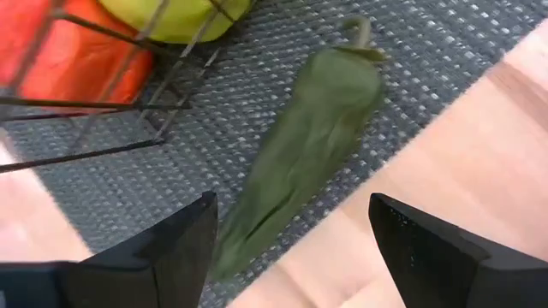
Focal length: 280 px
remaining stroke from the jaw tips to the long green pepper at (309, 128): 14 millimeters
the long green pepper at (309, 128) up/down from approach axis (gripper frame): Up 26 millimeters
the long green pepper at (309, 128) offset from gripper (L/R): Right 6 millimeters
